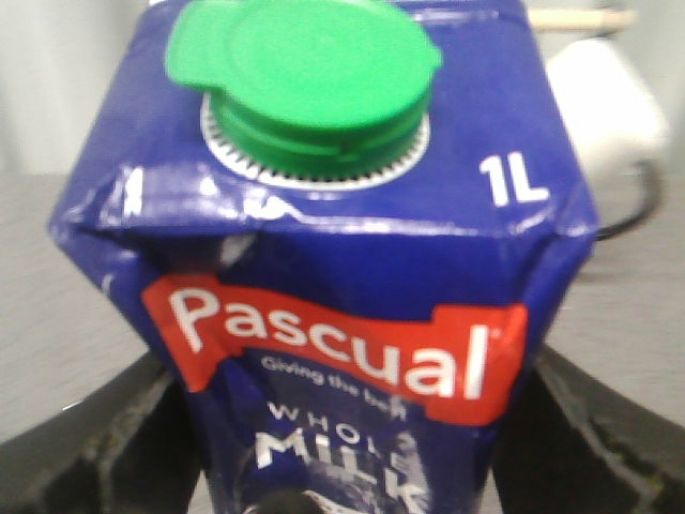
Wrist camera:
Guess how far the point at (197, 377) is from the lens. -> 3.3 inches
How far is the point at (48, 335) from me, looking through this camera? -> 13.7 inches
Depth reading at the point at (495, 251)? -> 2.5 inches
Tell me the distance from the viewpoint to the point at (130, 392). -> 3.2 inches
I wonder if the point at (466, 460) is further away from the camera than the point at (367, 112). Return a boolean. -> true
